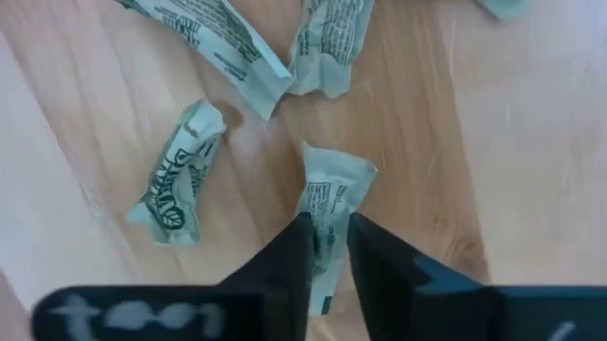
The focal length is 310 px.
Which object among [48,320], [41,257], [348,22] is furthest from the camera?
[41,257]

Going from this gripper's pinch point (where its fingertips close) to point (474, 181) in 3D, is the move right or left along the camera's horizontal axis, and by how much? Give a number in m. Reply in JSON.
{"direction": "right", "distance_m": 0.045}

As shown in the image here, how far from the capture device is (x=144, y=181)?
96 millimetres

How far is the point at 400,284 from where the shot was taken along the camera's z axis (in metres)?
0.062

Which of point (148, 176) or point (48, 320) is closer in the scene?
point (48, 320)

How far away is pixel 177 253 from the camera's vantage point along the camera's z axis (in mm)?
101

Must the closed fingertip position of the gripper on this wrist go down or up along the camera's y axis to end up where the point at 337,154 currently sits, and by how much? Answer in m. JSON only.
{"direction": "up", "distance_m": 0.025}

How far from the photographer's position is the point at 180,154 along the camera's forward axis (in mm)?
87

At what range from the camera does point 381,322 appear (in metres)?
0.073

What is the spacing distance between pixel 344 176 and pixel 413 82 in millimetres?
35

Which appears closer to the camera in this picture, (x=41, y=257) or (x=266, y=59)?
(x=266, y=59)

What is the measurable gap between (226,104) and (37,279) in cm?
9.0

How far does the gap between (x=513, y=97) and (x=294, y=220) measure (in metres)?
0.077

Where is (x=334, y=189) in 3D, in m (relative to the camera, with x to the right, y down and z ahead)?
(0.009, 0.005, 0.095)

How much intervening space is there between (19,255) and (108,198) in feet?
0.125

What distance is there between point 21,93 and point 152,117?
0.038m

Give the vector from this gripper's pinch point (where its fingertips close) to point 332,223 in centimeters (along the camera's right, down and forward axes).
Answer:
(-0.1, -0.3, -1.0)

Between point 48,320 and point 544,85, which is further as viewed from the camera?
point 544,85

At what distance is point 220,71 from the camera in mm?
88

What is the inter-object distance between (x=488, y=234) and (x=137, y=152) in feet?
0.386

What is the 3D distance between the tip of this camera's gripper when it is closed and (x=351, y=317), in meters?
0.034

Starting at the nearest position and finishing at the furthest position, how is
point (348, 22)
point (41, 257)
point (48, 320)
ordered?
point (48, 320), point (348, 22), point (41, 257)

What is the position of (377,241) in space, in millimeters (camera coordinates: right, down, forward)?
(19, 18, 81)

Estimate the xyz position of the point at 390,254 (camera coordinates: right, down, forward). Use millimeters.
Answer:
(20, 19, 73)

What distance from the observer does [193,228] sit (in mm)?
96

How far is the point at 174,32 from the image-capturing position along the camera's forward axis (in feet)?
0.276

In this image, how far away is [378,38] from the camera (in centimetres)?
8.8
